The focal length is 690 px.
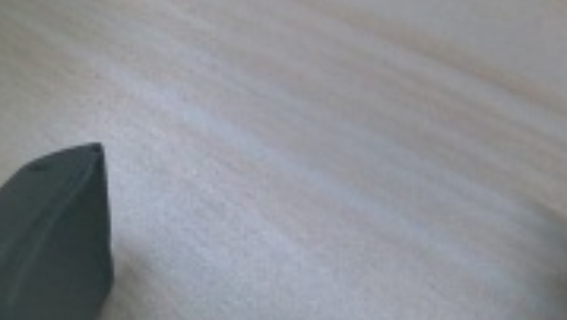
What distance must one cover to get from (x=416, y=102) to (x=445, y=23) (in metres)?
0.019

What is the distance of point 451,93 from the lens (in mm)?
122

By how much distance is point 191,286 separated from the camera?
0.107 m

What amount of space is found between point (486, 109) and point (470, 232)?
0.078 ft

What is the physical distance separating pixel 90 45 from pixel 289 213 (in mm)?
51

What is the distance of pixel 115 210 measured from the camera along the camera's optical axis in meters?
0.113

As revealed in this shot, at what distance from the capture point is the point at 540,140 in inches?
4.61

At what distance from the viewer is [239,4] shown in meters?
0.133

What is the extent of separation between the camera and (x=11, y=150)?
119 millimetres

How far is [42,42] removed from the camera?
0.129 metres

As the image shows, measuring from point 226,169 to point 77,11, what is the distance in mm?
46

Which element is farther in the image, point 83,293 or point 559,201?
point 559,201

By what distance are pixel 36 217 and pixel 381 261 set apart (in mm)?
56

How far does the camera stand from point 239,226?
0.111 metres

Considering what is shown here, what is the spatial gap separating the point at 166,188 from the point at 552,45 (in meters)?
0.075

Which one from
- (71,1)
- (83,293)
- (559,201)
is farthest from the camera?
(71,1)

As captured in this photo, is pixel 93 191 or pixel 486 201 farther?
pixel 486 201

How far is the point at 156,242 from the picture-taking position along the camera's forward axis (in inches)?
4.33

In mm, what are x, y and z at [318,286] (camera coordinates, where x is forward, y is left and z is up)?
(106, -5, -19)

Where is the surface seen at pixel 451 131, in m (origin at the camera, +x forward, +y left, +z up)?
(0.118, -0.029, 0.005)

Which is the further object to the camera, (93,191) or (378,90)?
(378,90)

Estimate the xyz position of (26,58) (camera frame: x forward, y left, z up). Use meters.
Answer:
(0.128, 0.048, 0.019)

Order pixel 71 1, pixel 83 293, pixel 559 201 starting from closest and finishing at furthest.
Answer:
pixel 83 293 → pixel 559 201 → pixel 71 1
